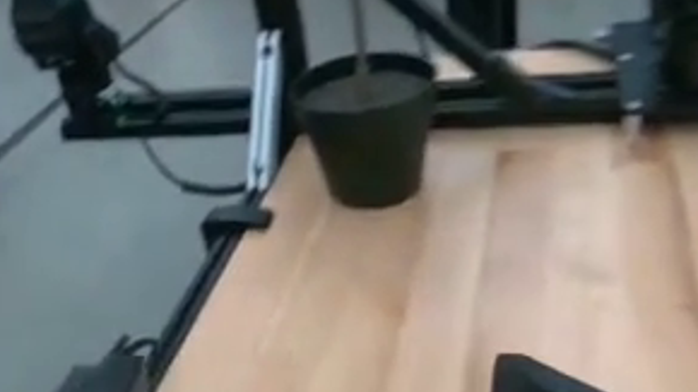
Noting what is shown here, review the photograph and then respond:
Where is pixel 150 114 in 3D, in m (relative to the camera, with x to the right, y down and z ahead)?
(-0.223, -0.091, 0.860)

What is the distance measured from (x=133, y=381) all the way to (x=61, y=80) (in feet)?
2.67

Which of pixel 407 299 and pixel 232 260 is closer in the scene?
pixel 407 299

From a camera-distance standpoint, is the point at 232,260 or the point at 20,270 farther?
the point at 20,270

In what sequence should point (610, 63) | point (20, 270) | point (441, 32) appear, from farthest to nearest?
point (20, 270), point (610, 63), point (441, 32)

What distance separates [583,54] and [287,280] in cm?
45.3

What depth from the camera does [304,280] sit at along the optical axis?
1.934ft

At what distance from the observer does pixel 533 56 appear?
0.89 meters

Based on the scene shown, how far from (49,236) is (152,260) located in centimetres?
44.4

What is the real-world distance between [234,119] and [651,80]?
0.40m

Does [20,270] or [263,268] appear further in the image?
[20,270]

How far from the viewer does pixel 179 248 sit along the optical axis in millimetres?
2224

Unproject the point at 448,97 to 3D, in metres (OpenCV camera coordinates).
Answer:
(0.095, -0.095, 0.793)

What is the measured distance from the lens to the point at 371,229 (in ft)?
2.09

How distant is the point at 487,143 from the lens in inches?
29.06

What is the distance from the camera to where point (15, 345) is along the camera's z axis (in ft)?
6.28

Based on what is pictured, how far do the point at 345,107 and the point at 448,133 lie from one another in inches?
6.20

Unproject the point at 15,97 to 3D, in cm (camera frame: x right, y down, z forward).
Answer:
(-155.8, -46.3, 351.5)

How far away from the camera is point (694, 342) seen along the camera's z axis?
48.8 centimetres

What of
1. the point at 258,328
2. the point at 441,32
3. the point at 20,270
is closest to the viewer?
the point at 258,328

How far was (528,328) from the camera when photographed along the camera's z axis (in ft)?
1.69

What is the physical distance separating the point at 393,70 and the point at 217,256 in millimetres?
216

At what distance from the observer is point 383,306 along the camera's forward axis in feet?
1.80
